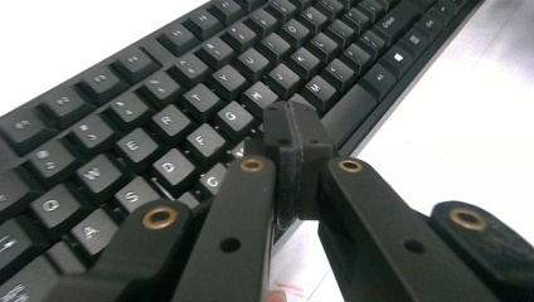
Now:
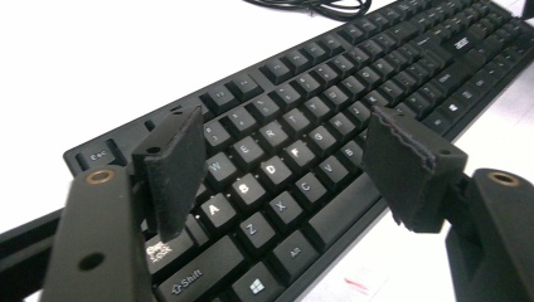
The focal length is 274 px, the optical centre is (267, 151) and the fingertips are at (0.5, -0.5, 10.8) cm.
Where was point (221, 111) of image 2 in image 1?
[102, 100]
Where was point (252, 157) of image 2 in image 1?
[143, 155]
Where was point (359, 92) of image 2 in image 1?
[283, 52]
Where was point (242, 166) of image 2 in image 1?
[129, 169]
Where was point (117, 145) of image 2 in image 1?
out of view
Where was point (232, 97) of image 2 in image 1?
[117, 80]
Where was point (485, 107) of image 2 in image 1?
[436, 53]
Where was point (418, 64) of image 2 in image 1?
[357, 9]
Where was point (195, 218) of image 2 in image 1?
[69, 245]
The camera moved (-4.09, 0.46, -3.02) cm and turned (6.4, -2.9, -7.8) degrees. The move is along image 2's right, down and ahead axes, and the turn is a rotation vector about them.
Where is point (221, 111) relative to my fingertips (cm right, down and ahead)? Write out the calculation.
In image 1: (102, 100)
Lens distortion: small
With the camera's turn undone = (102, 100) rotated by (-6.4, 2.9, 7.8) degrees = (129, 112)
Shift in x = 129 - 221 = -92 px
Pixels from centre = 129 - 267 = -138 px
Depth = (focal length * move right - pixels from centre * move ahead) / shift = (274 * (-4.09) - (-138) * (-3.02)) / (-92) = (-1120.66 - 416.76) / (-92) = -1537.42 / (-92) = 16.7 cm
Right of the camera = (x - centre x) * depth / focal length = (221 - 267) * 16.7 / 274 = -2.8 cm
Down from the camera = (y - centre y) * depth / focal length = (111 - 151) * 16.7 / 274 = -2.4 cm
From the fingertips = (right, down, depth) - fingertips = (-2.8, -2.4, 16.7) - (0.5, -0.5, 10.8) = (-3.3, -1.9, 5.9) cm
Between the fingers? no
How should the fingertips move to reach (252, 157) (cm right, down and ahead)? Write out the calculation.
In image 1: (143, 155)
Lens distortion: small
With the camera's turn undone = (143, 155) rotated by (-6.4, 2.9, 7.8) degrees = (157, 170)
Shift in x = 157 - 252 = -95 px
Pixels from centre = 157 - 267 = -110 px
Depth = (focal length * move right - pixels from centre * move ahead) / shift = (274 * (-4.09) - (-110) * (-3.02)) / (-95) = (-1120.66 - 332.2) / (-95) = -1452.86 / (-95) = 15.3 cm
Right of the camera = (x - centre x) * depth / focal length = (252 - 267) * 15.3 / 274 = -0.8 cm
Down from the camera = (y - centre y) * depth / focal length = (157 - 151) * 15.3 / 274 = 0.3 cm
From the fingertips = (right, down, depth) - fingertips = (-0.8, 0.3, 15.3) - (0.5, -0.5, 10.8) = (-1.3, 0.8, 4.5) cm
Between the fingers? no
